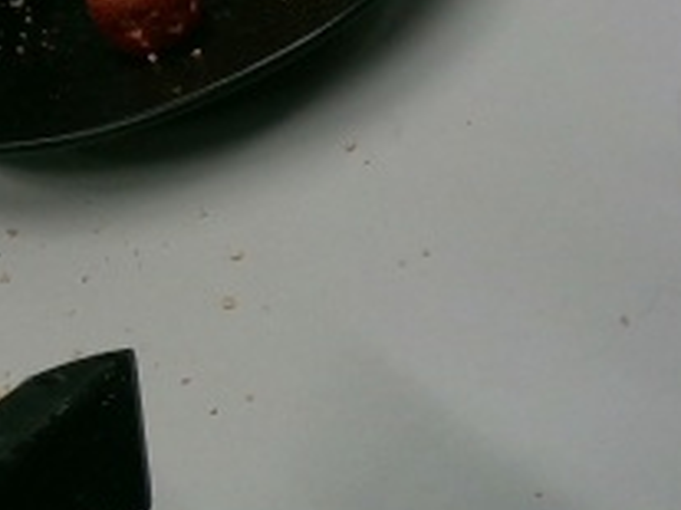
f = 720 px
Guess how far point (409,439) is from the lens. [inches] Approx. 5.0 inches
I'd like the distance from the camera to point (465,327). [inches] Approx. 5.4 inches
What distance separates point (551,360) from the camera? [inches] Approx. 5.0 inches
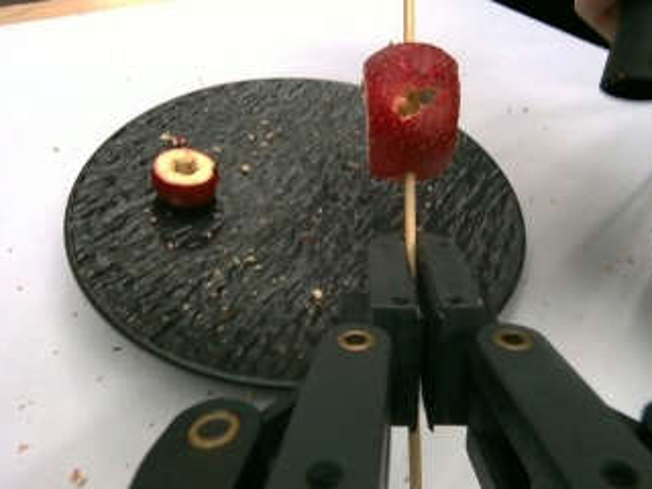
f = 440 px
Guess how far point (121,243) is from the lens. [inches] Approx. 7.5 inches
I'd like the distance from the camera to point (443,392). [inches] Approx. 3.0 inches
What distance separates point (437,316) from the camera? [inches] Approx. 3.0 inches
